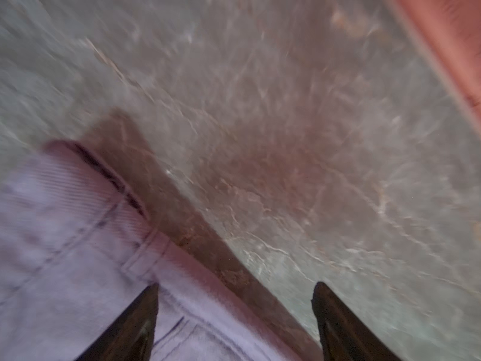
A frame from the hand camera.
Which way, and how far, should the hand shift sideways to be centered on the cloth @ (x=34, y=263)? (in meters) Roughly is fine. Leave out the unit. Use signs: + is left.
Answer: 0.09
As the gripper's camera sees it, which way, up or down, to aim at the cloth @ (x=34, y=263)?
Answer: up
